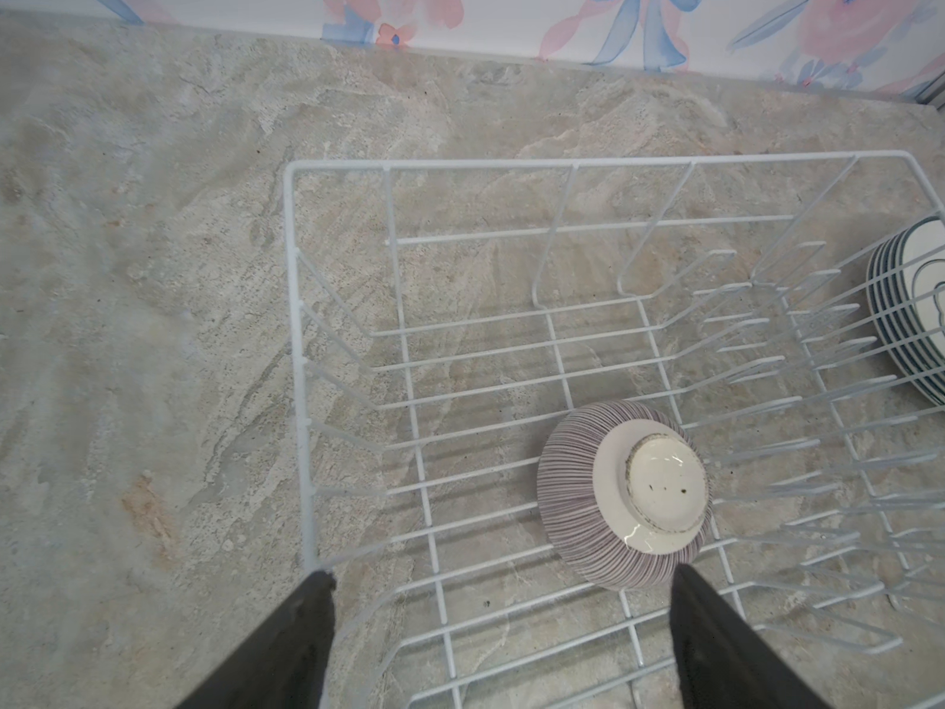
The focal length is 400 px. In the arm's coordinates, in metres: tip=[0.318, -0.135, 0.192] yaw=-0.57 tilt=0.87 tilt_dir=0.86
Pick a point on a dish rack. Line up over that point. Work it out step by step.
Dish rack: at (504, 291)
Where the gripper would land: (442, 559)
Offset right in the picture: about 0.043 m
Offset up in the picture: about 0.189 m
Picture right, in the arm's axes = (cos(yaw), sin(yaw)) = (cos(-0.57), sin(-0.57)) = (0.842, -0.540)
Picture up, in the arm's axes = (-sin(yaw), cos(yaw)) = (0.540, 0.842)
Move = offset right * picture right + offset up * picture up = 0.043 * (0.842, -0.540) + 0.189 * (0.540, 0.842) = (0.138, 0.136) m
Goal = tip + move = (0.318, -0.135) + (0.138, 0.136) = (0.456, 0.001) m
Distance to move = sqrt(0.138^2 + 0.136^2) = 0.194 m
Lined up already (within 0.02 m)? 0.194 >= 0.02, so no
